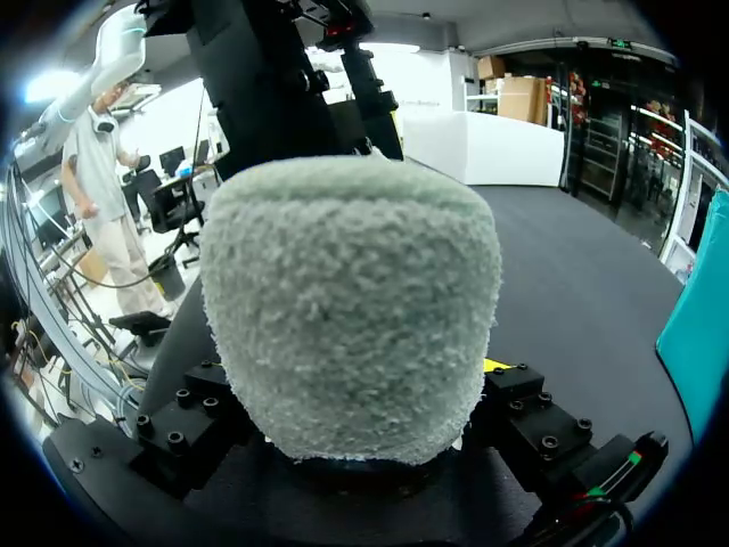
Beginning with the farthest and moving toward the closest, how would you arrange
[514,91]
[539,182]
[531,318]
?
[514,91]
[539,182]
[531,318]

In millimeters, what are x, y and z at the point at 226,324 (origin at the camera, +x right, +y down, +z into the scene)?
(-31, 12, 46)

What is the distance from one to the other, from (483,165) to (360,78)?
0.371m

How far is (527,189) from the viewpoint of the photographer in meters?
0.401

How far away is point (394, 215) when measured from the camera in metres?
0.040

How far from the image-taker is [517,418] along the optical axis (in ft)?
0.165

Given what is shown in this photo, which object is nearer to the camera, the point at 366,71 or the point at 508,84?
the point at 366,71

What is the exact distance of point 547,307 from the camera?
149 millimetres

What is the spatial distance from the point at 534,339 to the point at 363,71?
198mm

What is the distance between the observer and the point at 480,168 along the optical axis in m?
0.389

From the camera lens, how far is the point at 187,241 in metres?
1.804

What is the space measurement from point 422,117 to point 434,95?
4.452 metres

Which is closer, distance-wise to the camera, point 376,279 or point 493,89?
point 376,279

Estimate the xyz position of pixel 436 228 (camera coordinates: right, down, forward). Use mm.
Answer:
(12, -7, 41)

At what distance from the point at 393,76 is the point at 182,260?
4.358 meters

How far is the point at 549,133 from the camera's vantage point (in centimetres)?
35.2

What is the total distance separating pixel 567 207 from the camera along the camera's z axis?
0.327 m

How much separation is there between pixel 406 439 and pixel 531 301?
16.2 centimetres

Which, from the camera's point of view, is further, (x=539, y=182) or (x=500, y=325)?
(x=539, y=182)

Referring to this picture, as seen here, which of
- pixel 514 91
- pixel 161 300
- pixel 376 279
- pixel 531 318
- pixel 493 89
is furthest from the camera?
pixel 493 89

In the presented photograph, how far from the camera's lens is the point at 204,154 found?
161.4 cm

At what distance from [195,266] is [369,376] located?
7.288 ft

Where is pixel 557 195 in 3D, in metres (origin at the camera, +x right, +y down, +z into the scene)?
(0.418, -0.161, 0.387)
